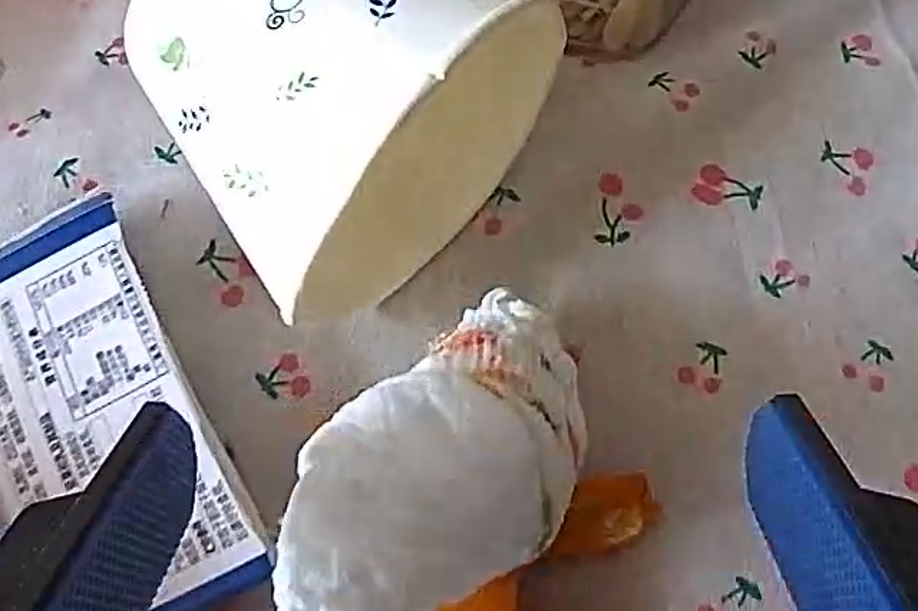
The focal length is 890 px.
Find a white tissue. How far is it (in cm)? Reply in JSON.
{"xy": [436, 479], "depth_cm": 12.3}
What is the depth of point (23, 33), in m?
0.249
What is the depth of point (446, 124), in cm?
17.3
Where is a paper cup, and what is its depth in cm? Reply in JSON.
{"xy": [349, 98], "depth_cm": 16.4}
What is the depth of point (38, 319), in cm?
17.4
